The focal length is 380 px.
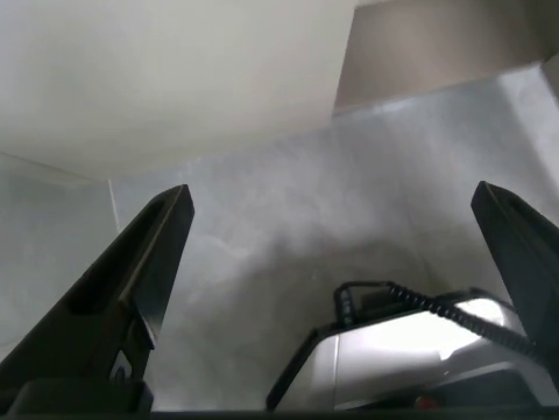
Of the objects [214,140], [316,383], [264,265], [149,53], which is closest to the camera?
[149,53]

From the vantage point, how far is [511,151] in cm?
73.9

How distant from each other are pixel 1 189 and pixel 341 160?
1.763 ft

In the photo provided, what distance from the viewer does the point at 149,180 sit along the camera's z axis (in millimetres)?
753

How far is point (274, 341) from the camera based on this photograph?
2.368ft

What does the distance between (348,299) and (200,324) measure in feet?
1.09

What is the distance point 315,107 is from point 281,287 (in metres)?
0.35

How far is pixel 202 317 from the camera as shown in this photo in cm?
73.1

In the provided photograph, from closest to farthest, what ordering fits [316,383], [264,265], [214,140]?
[316,383] < [214,140] < [264,265]

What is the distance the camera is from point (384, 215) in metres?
0.74

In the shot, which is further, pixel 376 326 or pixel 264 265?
pixel 264 265

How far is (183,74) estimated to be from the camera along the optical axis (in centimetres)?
36.4

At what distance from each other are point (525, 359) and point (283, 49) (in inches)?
18.90

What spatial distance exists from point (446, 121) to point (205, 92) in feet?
1.78

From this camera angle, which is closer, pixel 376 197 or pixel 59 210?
pixel 59 210

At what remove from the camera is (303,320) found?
722 millimetres

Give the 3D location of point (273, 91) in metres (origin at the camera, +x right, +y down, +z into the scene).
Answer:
(-0.007, -0.140, 0.454)

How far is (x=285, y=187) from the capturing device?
0.75 m

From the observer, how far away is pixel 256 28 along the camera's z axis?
319 millimetres

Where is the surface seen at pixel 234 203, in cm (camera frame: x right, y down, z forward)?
(-8.5, -1.2, 74.7)

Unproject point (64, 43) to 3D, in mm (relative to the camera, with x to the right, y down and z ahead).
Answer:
(-151, -117, 279)

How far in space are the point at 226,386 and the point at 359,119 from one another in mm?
578
